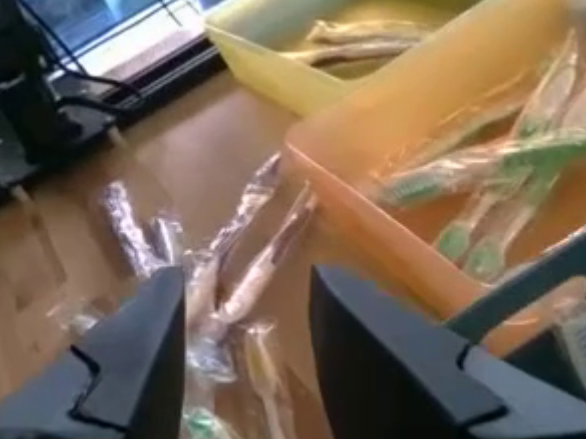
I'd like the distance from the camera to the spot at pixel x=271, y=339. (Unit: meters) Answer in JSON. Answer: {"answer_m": 0.344}
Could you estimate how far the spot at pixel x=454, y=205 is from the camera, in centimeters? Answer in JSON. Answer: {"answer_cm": 38.3}
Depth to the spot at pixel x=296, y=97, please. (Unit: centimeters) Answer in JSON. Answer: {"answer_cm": 50.9}
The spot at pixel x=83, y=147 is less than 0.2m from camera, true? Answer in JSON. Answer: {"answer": false}
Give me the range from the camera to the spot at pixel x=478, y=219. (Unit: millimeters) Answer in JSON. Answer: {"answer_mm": 362}
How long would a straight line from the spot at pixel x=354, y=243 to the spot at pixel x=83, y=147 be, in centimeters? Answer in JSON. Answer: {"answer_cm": 32.3}
